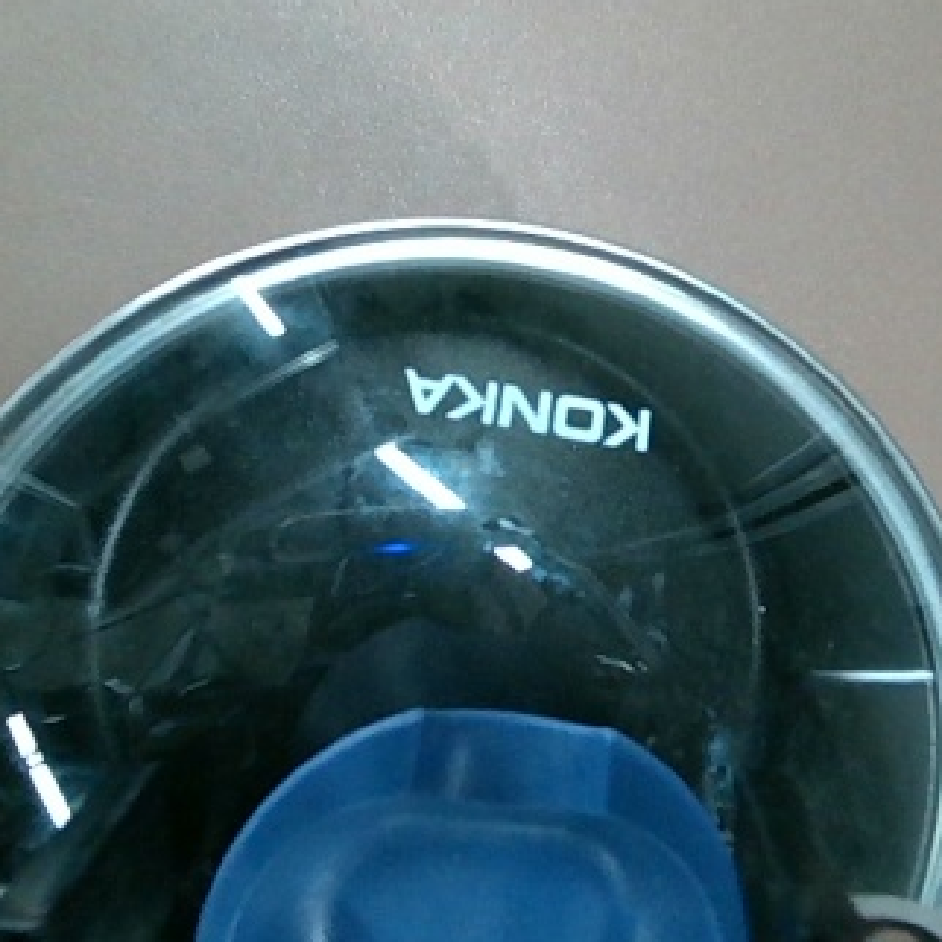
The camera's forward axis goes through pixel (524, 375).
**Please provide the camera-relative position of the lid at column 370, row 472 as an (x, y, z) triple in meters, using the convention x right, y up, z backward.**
(-0.022, -0.014, -0.164)

